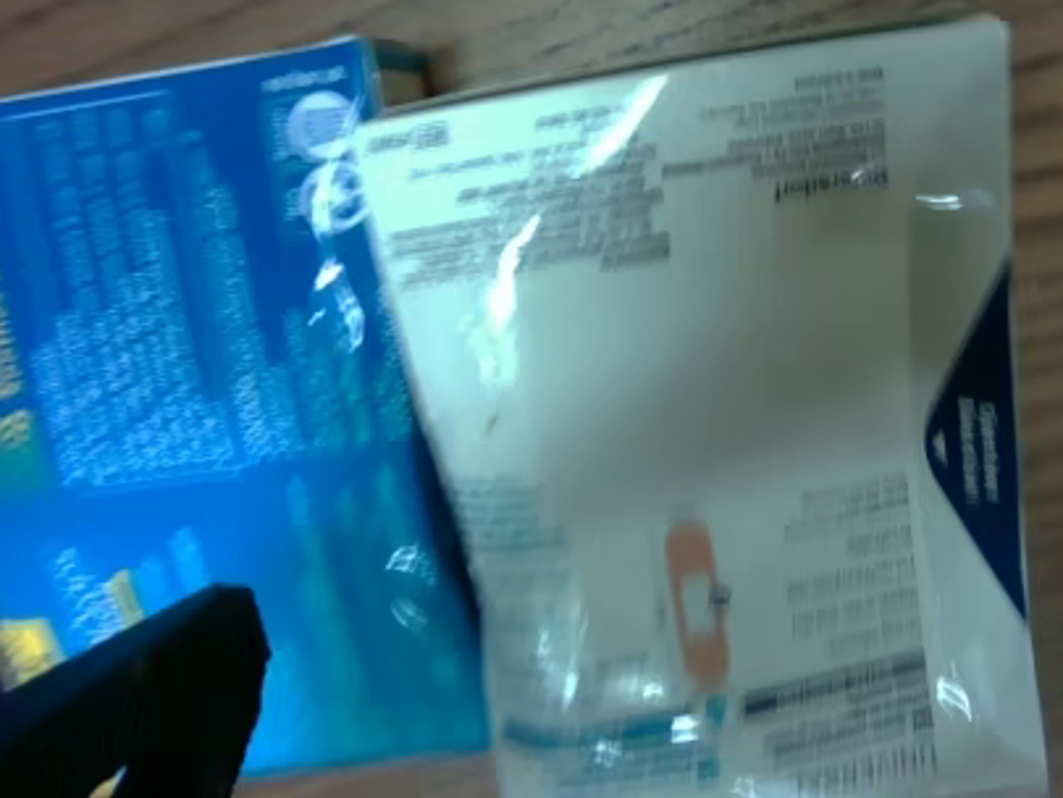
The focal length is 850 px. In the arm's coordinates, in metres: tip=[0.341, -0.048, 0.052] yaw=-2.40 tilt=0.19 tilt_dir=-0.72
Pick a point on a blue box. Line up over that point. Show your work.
Blue box: pixel (106, 237)
Going straight down, the gripper lands at: (658, 560)
Offset right in the picture ≈ -0.077 m
Offset up in the picture ≈ 0.041 m
Picture right, in the arm's axes = (cos(yaw), sin(yaw)) = (cos(-2.40), sin(-2.40)) = (-0.737, -0.675)
Picture up, in the arm's axes = (-sin(yaw), cos(yaw)) = (0.675, -0.737)
Move = offset right * picture right + offset up * picture up = -0.077 * (-0.737, -0.675) + 0.041 * (0.675, -0.737) = (0.084, 0.022) m
Target = tip + move = (0.341, -0.048) + (0.084, 0.022) = (0.425, -0.026) m
Distance to move = sqrt(0.084^2 + 0.022^2) = 0.087 m
Lined up to begin with (within 0.02 m)? 0.087 >= 0.02, so no
